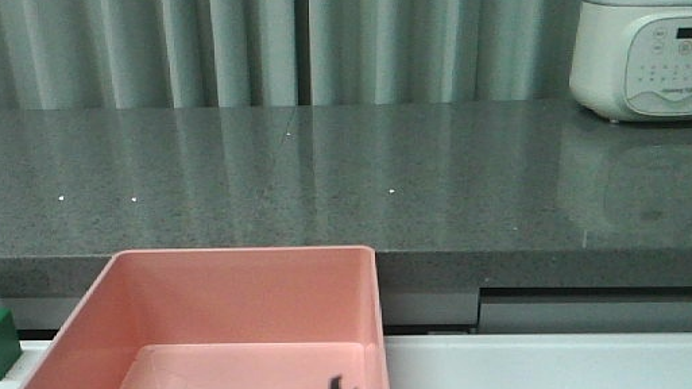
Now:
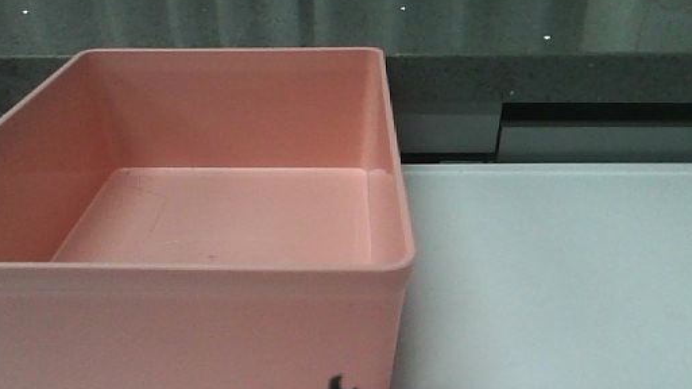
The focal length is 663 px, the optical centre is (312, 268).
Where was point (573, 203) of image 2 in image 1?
[546, 380]
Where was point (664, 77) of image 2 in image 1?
[617, 267]
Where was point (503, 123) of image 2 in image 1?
[482, 300]
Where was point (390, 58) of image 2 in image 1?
[380, 254]
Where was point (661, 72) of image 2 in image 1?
[615, 263]
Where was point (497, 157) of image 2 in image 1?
[478, 328]
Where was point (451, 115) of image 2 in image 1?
[435, 296]
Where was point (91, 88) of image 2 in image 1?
[123, 284]
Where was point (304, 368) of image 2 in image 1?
out of view
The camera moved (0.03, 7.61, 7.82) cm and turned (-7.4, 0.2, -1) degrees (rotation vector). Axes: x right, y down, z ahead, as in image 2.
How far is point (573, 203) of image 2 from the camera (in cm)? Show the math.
Match in image 1: (546, 380)
Lens distortion: small
Without the rotation = (546, 380) rotated by (7.4, -0.2, 1) degrees = (539, 297)
Disparity in y = 297 - 203 = 94 px
Pixels from centre = 297 - 268 = 29 px
Depth = (focal length * move down - pixels from centre * move ahead) / disparity = (663 * 7.61 - 29 * 7.82) / 94 = (5045.43 - 226.78) / 94 = 4818.65 / 94 = 51.3 cm
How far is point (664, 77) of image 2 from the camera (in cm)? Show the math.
Match in image 1: (617, 267)
Lens distortion: small
Without the rotation = (617, 267) rotated by (7.4, -0.2, 1) degrees = (617, 186)
Disparity in y = 186 - 77 = 109 px
Pixels from centre = 186 - 268 = -82 px
Depth = (focal length * move down - pixels from centre * move ahead) / disparity = (663 * 7.61 - (-82) * 7.82) / 109 = (5045.43 - (-641.24)) / 109 = 5686.67 / 109 = 52.2 cm
